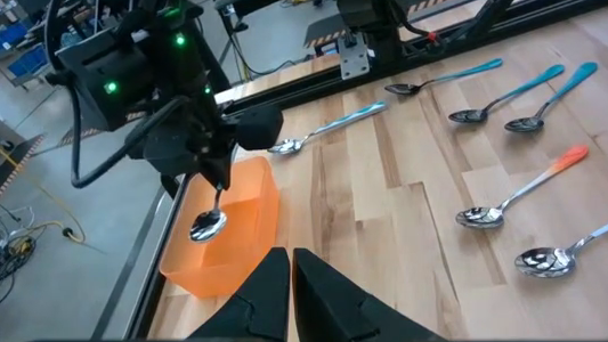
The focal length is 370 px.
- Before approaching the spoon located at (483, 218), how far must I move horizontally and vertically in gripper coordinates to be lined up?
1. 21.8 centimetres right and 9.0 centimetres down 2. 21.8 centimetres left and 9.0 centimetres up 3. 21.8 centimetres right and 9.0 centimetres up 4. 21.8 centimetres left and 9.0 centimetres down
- 1.
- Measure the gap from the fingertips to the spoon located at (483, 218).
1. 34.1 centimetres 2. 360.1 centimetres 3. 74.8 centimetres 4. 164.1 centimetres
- 1.
